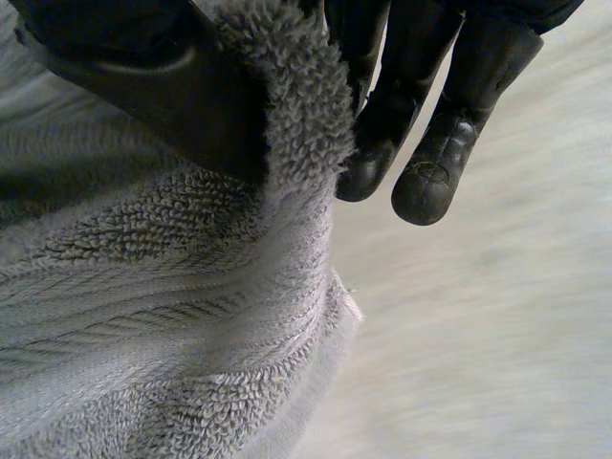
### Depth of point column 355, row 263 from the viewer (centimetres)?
Close to 53.6cm.

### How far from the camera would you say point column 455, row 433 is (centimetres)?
It's about 47.0cm away.

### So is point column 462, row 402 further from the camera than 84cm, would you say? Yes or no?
no

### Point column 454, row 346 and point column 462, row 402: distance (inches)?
Somewhere around 2.7in.

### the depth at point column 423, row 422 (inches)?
Depth: 18.9in.

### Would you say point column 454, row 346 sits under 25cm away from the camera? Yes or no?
no

